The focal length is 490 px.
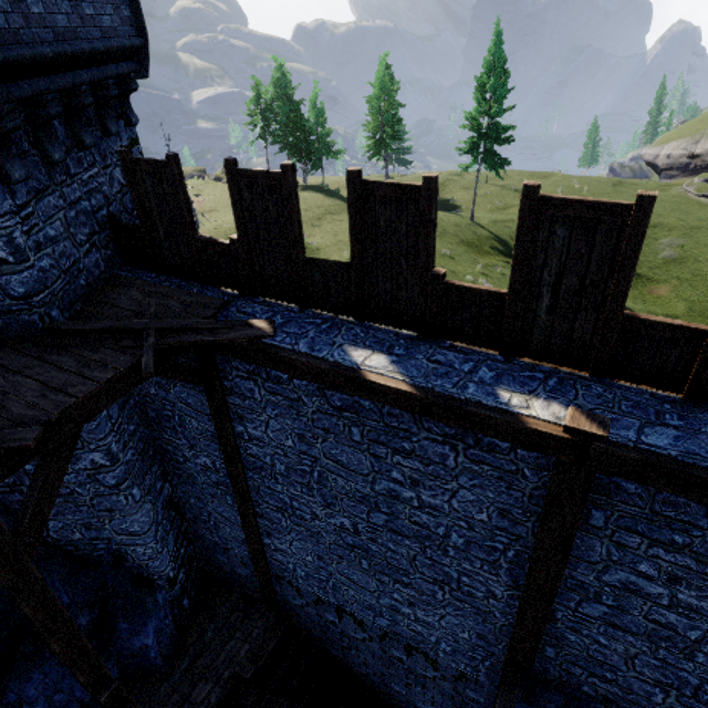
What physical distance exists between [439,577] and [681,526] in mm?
3606

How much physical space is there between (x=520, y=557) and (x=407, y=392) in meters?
2.75

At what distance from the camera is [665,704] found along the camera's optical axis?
6375 millimetres

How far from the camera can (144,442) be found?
935cm

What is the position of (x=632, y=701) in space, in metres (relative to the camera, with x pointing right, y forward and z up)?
(3.79, 6.68, -4.74)

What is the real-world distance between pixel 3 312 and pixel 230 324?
3.01 meters

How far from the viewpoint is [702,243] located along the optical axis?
41379 millimetres

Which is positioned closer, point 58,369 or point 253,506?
point 58,369

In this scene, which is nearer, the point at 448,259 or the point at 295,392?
the point at 295,392

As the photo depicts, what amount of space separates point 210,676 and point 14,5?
11.7m

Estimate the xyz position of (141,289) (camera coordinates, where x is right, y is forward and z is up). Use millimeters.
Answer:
(-3395, 7810, 1022)

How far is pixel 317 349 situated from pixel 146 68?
22.7ft

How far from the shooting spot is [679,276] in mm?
38846

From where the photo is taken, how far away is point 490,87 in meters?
38.1

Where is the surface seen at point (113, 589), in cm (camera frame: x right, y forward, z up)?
(-481, 980, -472)

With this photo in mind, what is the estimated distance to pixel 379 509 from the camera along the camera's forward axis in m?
7.26

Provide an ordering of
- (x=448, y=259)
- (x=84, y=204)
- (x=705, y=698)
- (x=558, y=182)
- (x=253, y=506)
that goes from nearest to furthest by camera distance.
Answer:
(x=705, y=698) → (x=84, y=204) → (x=253, y=506) → (x=448, y=259) → (x=558, y=182)

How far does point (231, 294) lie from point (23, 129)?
337 centimetres

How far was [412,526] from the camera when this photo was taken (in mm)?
7086

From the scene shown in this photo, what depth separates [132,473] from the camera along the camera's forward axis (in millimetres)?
8793

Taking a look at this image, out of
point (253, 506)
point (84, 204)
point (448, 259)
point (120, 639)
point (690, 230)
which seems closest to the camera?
point (84, 204)

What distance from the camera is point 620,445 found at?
4.70 metres

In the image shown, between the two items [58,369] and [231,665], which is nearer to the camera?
[58,369]
